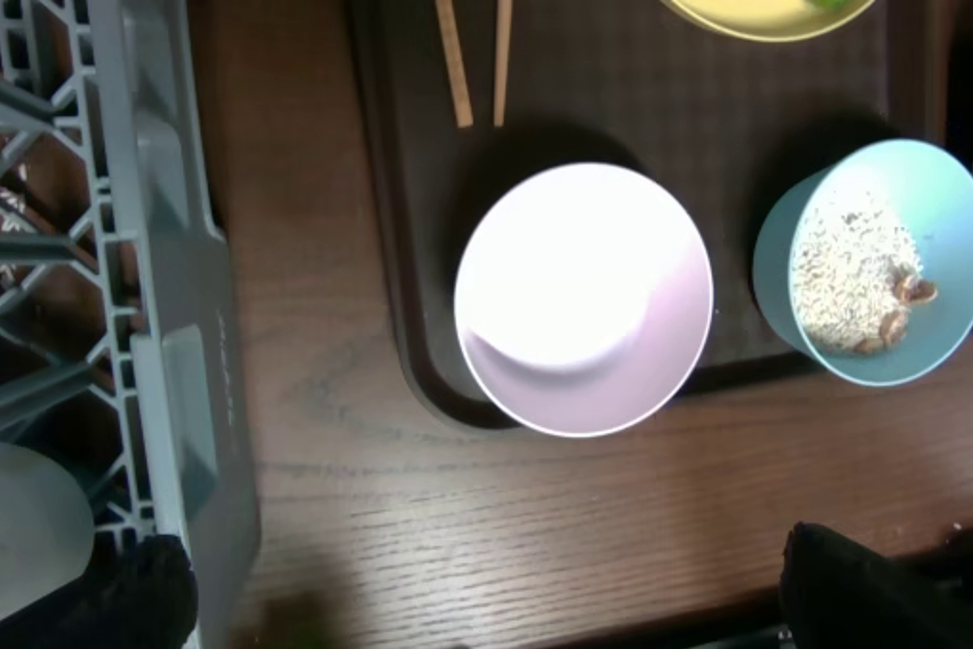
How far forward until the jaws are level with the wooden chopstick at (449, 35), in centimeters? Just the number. 25.0
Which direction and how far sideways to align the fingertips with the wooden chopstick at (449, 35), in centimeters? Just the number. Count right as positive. -1.3
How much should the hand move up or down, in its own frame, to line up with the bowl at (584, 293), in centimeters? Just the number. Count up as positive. -4.2
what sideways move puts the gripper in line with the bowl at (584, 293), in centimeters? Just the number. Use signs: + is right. +5.5
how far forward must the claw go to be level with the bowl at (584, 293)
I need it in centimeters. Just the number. 22.2
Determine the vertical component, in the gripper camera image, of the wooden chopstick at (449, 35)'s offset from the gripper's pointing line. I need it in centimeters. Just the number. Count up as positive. +7.5
